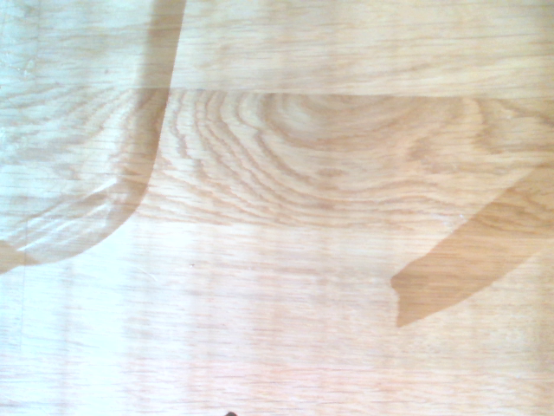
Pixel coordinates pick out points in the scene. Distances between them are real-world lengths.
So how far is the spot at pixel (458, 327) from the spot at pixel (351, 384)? 43 mm
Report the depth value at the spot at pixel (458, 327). 187 mm
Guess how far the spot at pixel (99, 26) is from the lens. 194 mm
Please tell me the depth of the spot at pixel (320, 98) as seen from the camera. 190 mm
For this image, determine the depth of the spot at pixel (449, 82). 189 mm
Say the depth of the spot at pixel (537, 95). 189 mm
